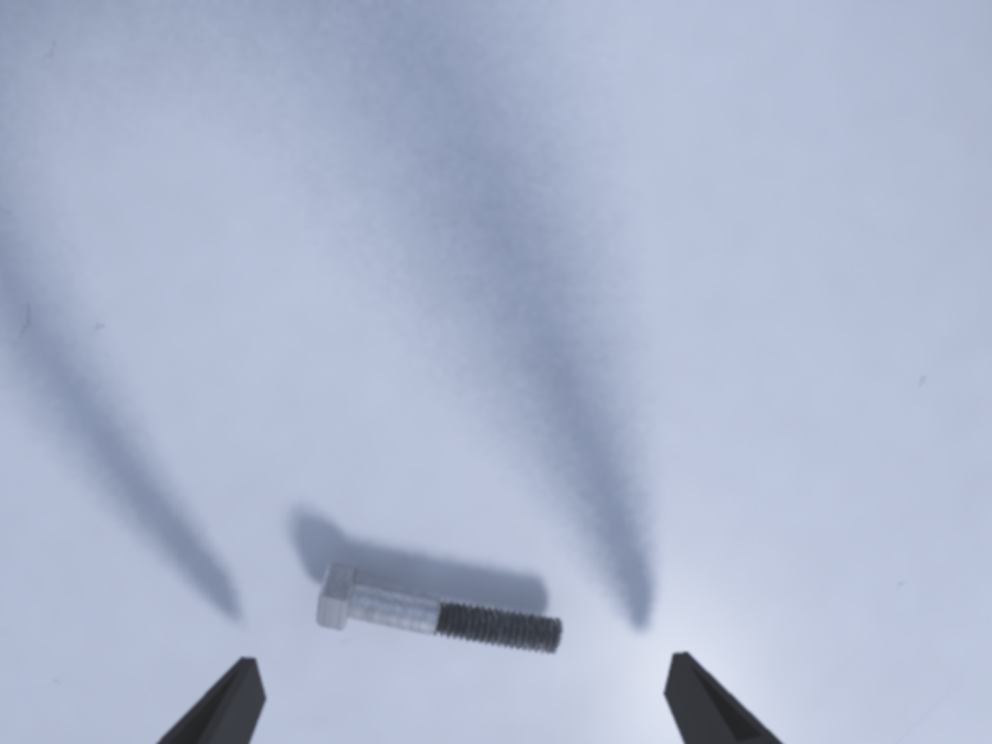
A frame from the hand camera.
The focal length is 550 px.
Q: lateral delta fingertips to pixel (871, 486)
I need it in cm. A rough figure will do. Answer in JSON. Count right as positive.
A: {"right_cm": 9}
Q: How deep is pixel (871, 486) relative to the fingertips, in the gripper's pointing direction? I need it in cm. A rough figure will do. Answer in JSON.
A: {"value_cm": 1}
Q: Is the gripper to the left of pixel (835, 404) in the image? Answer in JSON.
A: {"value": true}
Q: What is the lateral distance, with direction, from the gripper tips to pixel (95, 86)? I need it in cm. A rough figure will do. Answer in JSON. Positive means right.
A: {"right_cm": -8}
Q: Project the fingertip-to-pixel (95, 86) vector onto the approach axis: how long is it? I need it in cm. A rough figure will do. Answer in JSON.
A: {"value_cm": 1}
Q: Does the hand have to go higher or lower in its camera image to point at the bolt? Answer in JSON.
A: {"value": "up"}
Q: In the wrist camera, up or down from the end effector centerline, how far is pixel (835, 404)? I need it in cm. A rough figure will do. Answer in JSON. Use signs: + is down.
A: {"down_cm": -6}
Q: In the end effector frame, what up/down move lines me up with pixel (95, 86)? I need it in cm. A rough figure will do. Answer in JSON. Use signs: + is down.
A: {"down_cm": -12}
